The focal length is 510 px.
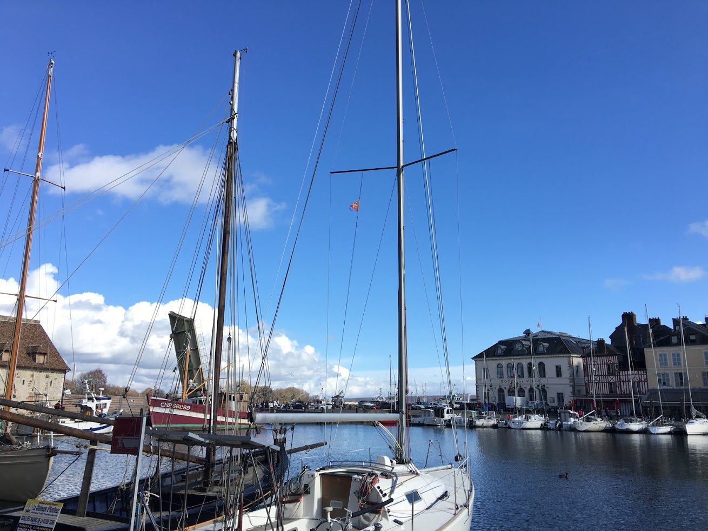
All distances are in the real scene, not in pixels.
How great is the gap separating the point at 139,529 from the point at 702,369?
282ft

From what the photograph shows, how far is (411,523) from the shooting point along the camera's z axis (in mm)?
12727

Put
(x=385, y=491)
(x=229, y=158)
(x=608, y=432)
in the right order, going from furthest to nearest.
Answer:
(x=608, y=432) → (x=229, y=158) → (x=385, y=491)

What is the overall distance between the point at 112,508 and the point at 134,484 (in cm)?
841

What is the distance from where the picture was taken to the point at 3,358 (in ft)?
184

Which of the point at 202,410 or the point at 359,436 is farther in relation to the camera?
the point at 359,436

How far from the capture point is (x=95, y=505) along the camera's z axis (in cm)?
1702

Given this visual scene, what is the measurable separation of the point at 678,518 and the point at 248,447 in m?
22.2

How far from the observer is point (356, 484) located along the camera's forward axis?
13.5 meters

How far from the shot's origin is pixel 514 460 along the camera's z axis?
139ft

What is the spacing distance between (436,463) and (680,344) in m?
58.0

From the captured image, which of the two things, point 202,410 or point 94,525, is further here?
point 202,410

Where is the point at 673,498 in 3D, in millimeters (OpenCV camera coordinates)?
(16712, 12184, 26844)

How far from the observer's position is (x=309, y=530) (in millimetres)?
12680

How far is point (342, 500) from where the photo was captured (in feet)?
45.4

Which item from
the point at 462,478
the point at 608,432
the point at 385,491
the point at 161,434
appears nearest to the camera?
the point at 161,434

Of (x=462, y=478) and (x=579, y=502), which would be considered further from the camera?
(x=579, y=502)

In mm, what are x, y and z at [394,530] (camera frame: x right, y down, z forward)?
(936, 6153, 11922)

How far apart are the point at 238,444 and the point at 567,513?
2005 centimetres

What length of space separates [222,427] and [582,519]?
27.7 metres

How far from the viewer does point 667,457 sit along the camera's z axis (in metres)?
43.6

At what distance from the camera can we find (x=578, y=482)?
104 ft

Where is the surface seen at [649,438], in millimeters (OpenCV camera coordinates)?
(35446, 20685, 61406)
